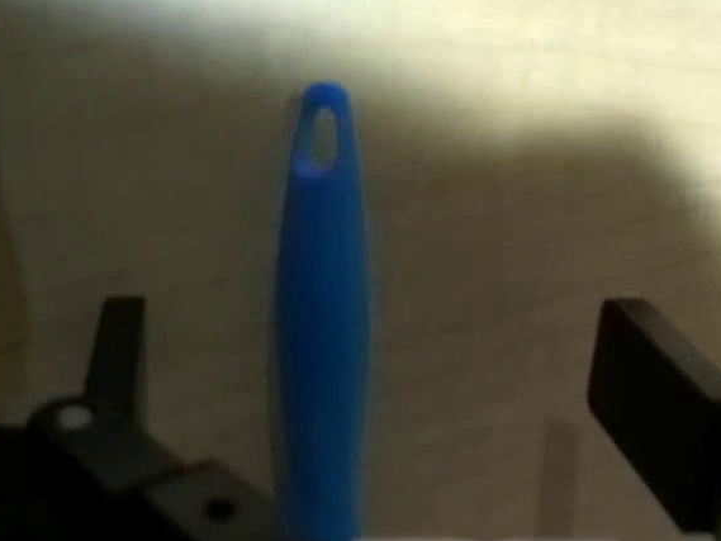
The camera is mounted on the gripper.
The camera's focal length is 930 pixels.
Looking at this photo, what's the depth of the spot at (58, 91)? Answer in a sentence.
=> Looking through the camera, the spot at (58, 91) is about 14.8 centimetres away.
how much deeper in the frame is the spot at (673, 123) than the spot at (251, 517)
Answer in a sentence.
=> The range offset of the spot at (673, 123) beyond the spot at (251, 517) is 10.1 centimetres.
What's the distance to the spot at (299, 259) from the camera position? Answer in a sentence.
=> The depth of the spot at (299, 259) is 16.3 centimetres.
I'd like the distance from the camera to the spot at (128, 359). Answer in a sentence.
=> Judging by eye, the spot at (128, 359) is 12.9 centimetres from the camera.
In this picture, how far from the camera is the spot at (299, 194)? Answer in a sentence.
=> The depth of the spot at (299, 194) is 16.3 centimetres.
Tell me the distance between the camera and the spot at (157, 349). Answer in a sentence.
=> Along the camera's viewing axis, the spot at (157, 349) is 16.2 centimetres out.
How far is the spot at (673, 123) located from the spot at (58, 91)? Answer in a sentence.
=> Measured point to point, the spot at (673, 123) and the spot at (58, 91) are 11.6 centimetres apart.
